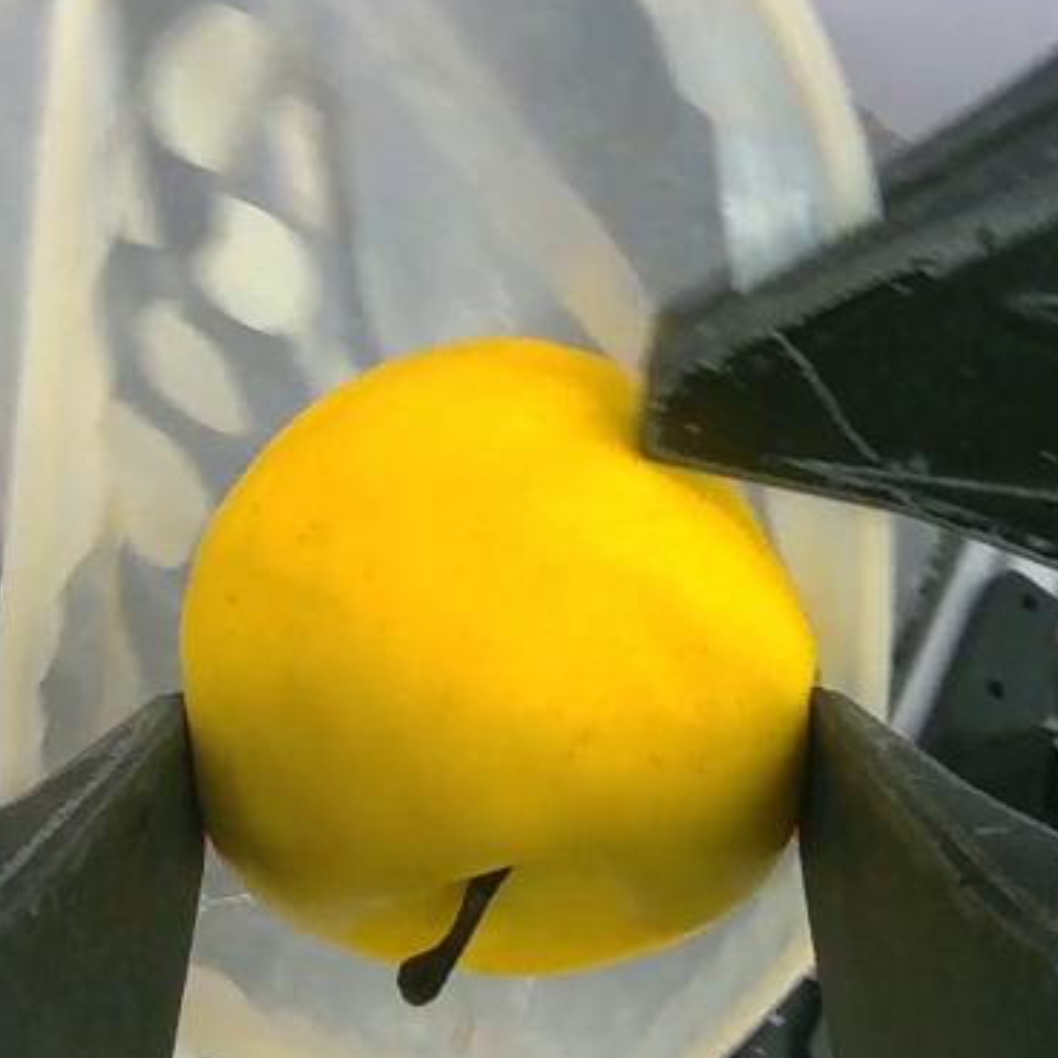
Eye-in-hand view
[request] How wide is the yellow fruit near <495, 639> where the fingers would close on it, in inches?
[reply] 2.6 inches
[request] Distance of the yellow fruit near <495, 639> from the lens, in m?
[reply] 0.122 metres
